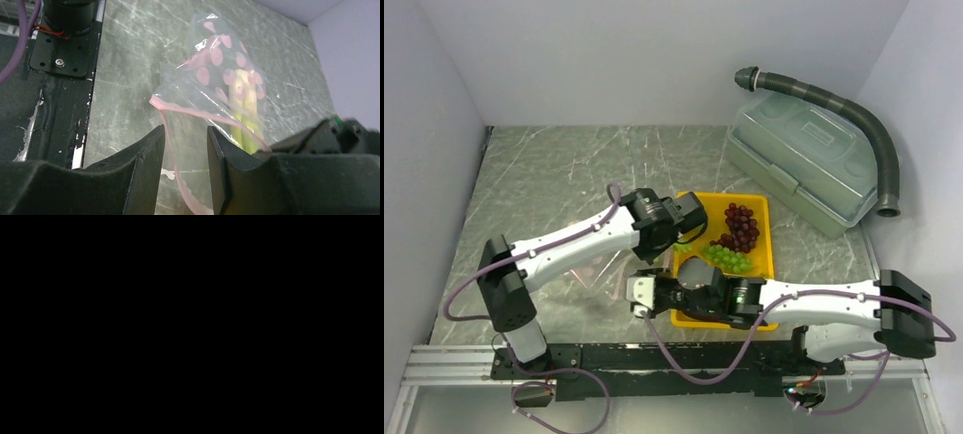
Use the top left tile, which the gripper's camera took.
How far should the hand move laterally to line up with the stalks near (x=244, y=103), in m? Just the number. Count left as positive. -0.116
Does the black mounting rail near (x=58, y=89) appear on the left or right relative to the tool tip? left
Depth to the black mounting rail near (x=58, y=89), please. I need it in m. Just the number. 0.278
